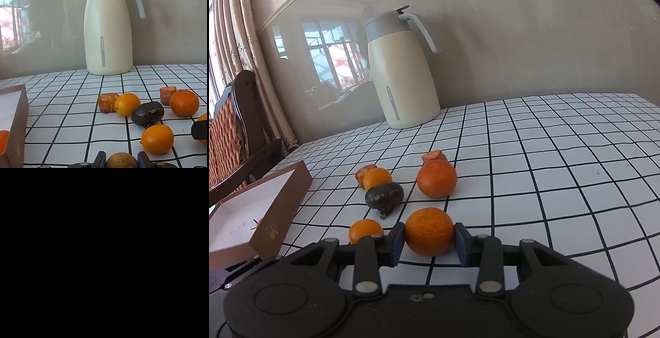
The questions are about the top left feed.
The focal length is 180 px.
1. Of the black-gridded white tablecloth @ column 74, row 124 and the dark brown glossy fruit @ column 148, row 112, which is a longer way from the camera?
The black-gridded white tablecloth
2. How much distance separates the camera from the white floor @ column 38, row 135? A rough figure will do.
Approximately 23 centimetres
